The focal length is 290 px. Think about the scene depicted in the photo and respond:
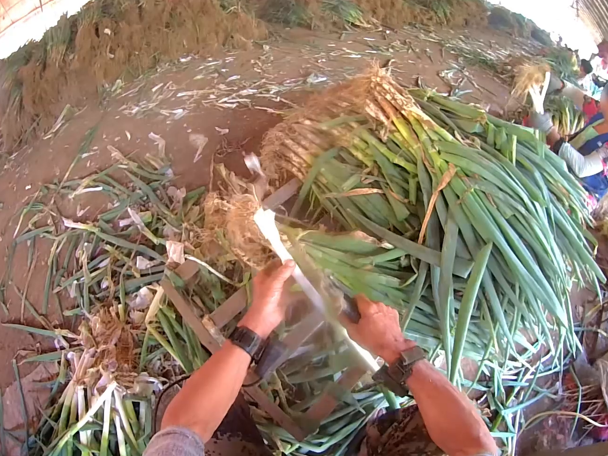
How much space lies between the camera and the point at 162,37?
203.2 centimetres

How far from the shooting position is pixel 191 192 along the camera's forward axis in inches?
51.79

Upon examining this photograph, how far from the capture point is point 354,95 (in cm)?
85.9

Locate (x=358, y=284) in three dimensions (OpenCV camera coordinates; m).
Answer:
(0.128, 0.135, 0.666)

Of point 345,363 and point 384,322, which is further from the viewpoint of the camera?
point 345,363

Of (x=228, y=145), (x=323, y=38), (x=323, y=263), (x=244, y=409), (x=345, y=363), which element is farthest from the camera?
(x=323, y=38)

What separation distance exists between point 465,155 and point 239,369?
0.64m

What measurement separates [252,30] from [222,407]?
3267 millimetres

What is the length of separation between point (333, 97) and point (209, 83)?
1.42m

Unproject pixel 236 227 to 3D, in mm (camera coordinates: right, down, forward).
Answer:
(-144, 0, 602)

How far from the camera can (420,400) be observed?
368 mm

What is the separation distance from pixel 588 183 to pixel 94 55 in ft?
11.49

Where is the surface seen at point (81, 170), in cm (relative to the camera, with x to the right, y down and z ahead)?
(-137.8, -34.4, 135.9)

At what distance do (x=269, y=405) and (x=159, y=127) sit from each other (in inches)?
66.22

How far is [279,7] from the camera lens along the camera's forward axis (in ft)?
9.93

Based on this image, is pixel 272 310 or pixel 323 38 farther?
pixel 323 38

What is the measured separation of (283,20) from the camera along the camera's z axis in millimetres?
3134

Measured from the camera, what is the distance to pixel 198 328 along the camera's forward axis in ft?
2.09

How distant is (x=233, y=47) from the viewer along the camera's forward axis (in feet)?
7.91

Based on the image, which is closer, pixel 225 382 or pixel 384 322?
pixel 225 382

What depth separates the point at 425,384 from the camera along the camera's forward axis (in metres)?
0.37

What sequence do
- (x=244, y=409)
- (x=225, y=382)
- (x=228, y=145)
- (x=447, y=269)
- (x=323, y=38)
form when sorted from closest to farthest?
1. (x=225, y=382)
2. (x=244, y=409)
3. (x=447, y=269)
4. (x=228, y=145)
5. (x=323, y=38)

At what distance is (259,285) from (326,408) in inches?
13.06
